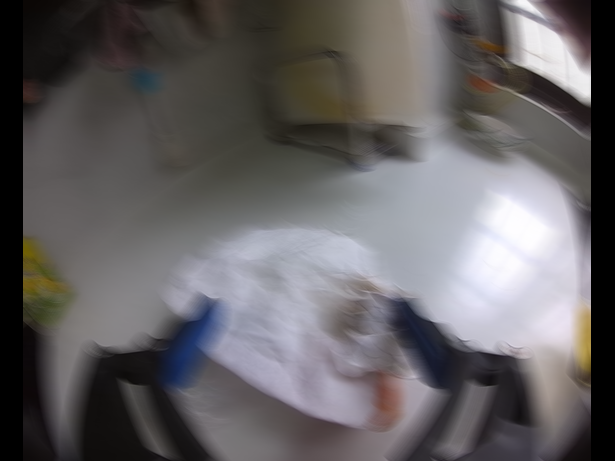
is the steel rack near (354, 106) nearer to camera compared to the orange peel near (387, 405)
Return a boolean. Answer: False
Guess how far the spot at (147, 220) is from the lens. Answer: About 306 mm from the camera.
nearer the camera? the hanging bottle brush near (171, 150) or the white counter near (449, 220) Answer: The white counter is the nearer one.
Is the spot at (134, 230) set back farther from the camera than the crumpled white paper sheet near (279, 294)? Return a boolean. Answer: True
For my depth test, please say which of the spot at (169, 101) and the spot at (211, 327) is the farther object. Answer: The spot at (169, 101).
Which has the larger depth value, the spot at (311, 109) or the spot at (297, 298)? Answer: The spot at (311, 109) sits farther back.
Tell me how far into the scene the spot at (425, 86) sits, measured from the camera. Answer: It's 162 mm away.
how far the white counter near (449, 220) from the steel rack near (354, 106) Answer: Looks like 169 mm.
